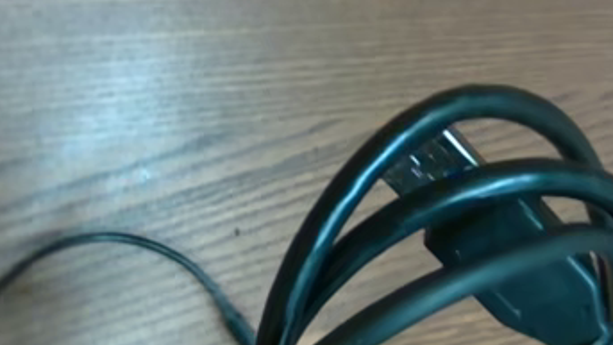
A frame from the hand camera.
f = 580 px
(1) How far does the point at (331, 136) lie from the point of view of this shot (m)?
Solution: 0.347 meters
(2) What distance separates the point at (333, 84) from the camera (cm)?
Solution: 34.9 centimeters
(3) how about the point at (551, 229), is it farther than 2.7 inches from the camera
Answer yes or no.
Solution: yes
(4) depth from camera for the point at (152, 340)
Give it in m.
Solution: 0.294 meters
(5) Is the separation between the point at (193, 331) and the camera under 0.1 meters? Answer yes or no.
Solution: no
